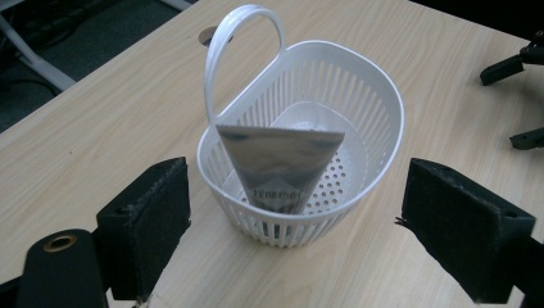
please estimate depth for the basket at <377, 121>
Give it in inches. 9.3 inches
Camera-to-surface at <213, 158> range, in inches? 8.1 inches
What's the 3D distance the surface at <213, 158> to the basket at <377, 121>, in inches? 5.5 inches
Who's closer to the camera, the surface at <185, 235> or the surface at <166, 134>? The surface at <185, 235>
What's the z-distance of the surface at <332, 290> from the camera, in inches? 9.0 inches
How far from the camera would you say the surface at <30, 176> is, in inches? 11.1 inches
Estimate how far the surface at <67, 190> lies from the surface at <332, 290> in the physical scene. Give it in inches. 10.6 inches
